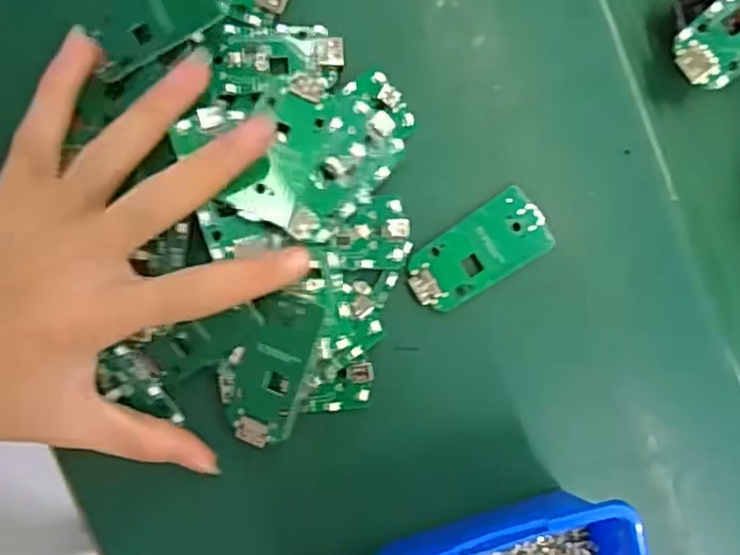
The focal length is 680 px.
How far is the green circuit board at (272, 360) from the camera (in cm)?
27.5
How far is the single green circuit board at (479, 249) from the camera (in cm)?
29.8
